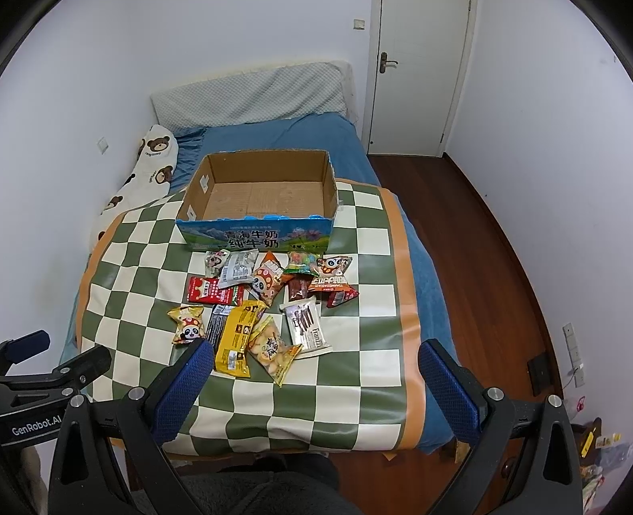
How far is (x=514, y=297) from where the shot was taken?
130.9cm

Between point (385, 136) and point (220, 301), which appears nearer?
point (220, 301)

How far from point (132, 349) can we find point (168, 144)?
145.2 cm

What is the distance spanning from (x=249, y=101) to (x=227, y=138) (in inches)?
14.16

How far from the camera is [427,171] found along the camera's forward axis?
2048 mm

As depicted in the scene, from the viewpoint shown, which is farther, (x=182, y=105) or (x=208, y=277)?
(x=182, y=105)

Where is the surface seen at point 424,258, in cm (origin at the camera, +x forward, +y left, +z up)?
(55.6, -25.9, 0.0)

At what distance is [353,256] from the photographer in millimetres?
549

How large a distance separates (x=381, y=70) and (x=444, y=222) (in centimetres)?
128.6

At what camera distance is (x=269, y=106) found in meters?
1.58

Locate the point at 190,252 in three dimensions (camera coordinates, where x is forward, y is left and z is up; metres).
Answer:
(0.534, 0.298, 0.014)

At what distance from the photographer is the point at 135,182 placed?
113.2 centimetres

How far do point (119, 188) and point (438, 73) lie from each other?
2.50 m

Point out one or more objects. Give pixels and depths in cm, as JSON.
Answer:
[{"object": "blue-sheeted bed", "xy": [277, 135], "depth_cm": 147.4}]

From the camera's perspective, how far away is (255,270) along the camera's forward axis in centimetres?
50.6

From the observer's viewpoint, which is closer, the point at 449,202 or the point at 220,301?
the point at 220,301

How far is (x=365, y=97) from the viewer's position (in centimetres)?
166.9

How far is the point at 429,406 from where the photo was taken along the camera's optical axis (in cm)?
36.1
